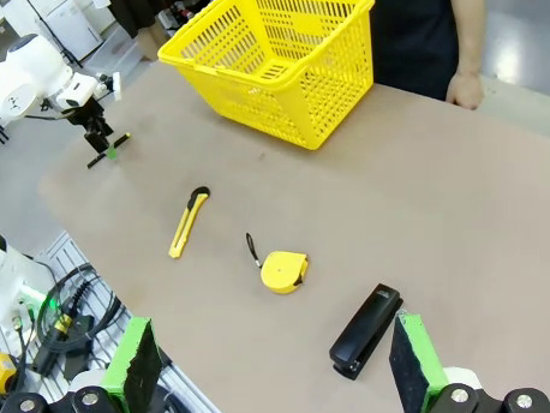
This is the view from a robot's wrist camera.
Query: Guess how far pixel x=112, y=264 is from the lens. I need it in cm. Return JSON.
Result: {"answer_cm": 76.8}
Query: Tell me the distance between the camera and pixel x=171, y=12. I need it in cm. Return JSON.
Result: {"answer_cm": 307.8}
Query: Depth to pixel x=142, y=232, please. I need it in cm. Return JSON.
Result: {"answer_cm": 78.6}
Query: How far does pixel x=142, y=232 sit from pixel x=167, y=244? I need it in cm. Return JSON.
Result: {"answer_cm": 7.5}
Query: How far is pixel x=356, y=227 from where the picture was taken? I need it in cm. Return JSON.
Result: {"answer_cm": 62.1}
Query: Given pixel x=167, y=244 and pixel x=545, y=167, return the one farther from the camera. Return JSON.
Result: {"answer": "pixel x=167, y=244"}
Query: How long would a straight line from pixel x=171, y=12 to pixel x=545, y=167 be? I need it in cm. Return JSON.
Result: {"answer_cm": 315.0}
